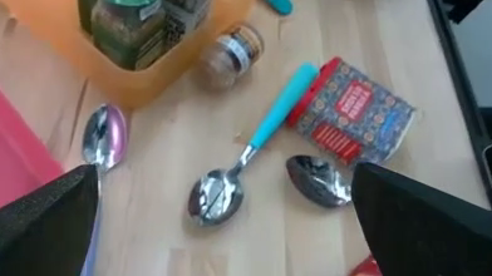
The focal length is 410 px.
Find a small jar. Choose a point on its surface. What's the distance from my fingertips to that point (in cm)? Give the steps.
Where the fingertips would meet: pixel (226, 180), depth ≈ 11.0 cm
Small jar: pixel (128, 15), depth ≈ 27.3 cm
Forward = object depth - fingertip depth = 27.3 - 11.0 = 16.3 cm
Right of the fingertips ≈ -5.1 cm
Down from the fingertips ≈ -8.2 cm
Straight-line distance = √(forward² + right² + down²) = √(16.3² + (-5.1)² + (-8.2)²) = 18.9 cm
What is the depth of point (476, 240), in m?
0.067
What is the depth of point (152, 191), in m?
0.315
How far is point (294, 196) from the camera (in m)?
0.330
